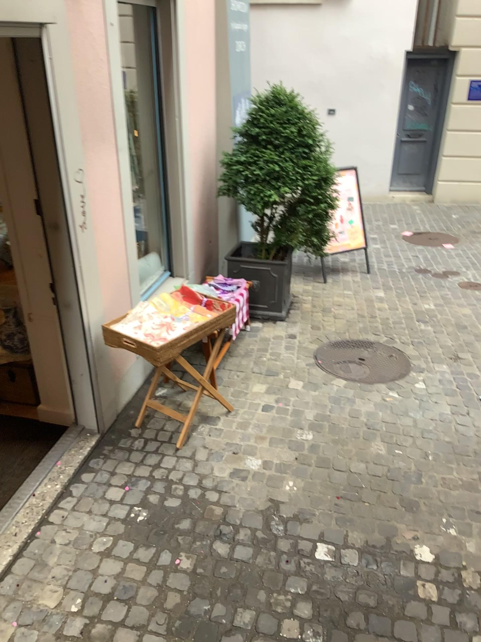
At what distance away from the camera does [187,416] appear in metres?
3.19

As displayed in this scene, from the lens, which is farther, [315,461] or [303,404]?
[303,404]

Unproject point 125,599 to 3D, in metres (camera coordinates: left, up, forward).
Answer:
(0.49, -1.22, 2.29)

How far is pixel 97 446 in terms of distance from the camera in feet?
10.4

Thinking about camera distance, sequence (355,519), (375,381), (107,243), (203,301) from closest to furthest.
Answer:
(355,519) → (107,243) → (203,301) → (375,381)

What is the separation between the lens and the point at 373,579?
7.82 ft

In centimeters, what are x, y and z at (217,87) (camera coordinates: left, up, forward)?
(19, 195, 462)

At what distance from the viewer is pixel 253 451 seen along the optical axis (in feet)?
10.4

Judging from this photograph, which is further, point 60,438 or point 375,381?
point 375,381

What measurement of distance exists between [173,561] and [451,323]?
346 cm

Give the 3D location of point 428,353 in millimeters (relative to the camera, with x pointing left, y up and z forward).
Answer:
(-1523, -319, 4316)

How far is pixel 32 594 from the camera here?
2.31 meters

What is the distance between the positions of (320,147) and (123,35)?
2.10m

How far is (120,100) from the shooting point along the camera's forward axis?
283cm

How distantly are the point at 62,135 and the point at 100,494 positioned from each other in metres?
1.81

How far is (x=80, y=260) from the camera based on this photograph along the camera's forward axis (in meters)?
2.80

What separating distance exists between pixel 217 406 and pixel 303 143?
7.41 ft

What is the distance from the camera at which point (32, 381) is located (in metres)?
3.51

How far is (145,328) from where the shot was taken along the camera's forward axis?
9.83 ft

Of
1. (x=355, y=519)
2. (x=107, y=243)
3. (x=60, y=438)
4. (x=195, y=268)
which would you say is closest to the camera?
(x=355, y=519)

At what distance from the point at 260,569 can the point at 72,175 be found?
2.05 meters

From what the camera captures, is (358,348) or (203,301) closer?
(203,301)

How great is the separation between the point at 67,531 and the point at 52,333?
3.77ft
